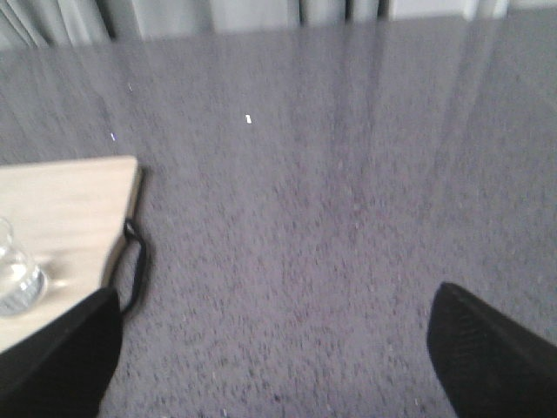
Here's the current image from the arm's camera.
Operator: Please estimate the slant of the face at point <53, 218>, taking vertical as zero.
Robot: Approximately 90°.
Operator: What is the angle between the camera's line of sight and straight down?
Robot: Approximately 43°.
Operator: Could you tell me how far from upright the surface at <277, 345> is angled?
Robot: Approximately 90°.
